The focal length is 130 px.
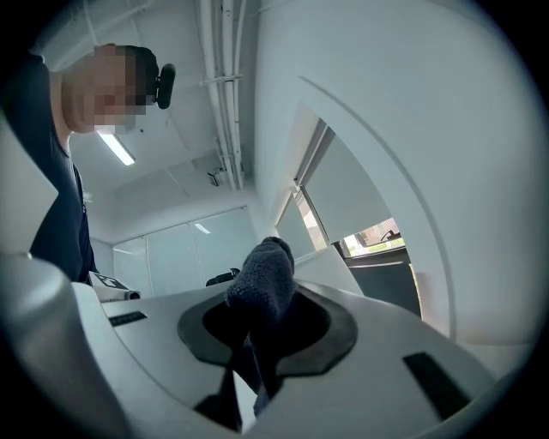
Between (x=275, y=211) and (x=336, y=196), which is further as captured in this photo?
(x=275, y=211)

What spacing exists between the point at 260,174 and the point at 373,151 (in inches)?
72.21

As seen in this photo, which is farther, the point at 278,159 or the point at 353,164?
the point at 278,159

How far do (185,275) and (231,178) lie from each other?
217.0 cm

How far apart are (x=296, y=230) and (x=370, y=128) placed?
1.34m

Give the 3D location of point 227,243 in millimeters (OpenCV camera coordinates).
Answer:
(-930, 540, 2524)

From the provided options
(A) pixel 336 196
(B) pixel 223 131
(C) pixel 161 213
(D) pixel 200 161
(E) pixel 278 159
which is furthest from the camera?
(D) pixel 200 161

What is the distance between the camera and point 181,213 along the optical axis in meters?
2.58

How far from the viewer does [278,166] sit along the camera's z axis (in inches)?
43.19

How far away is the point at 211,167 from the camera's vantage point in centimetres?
304.3

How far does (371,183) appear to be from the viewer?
547mm

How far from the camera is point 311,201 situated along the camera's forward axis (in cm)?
118.5

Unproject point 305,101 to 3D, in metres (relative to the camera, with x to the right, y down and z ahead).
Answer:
(0.156, -0.556, 0.494)

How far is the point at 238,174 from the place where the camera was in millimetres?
2498

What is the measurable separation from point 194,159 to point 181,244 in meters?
2.16

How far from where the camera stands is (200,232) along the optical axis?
8.240 ft

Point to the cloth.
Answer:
(262, 279)

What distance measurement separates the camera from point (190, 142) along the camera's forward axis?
7.484ft
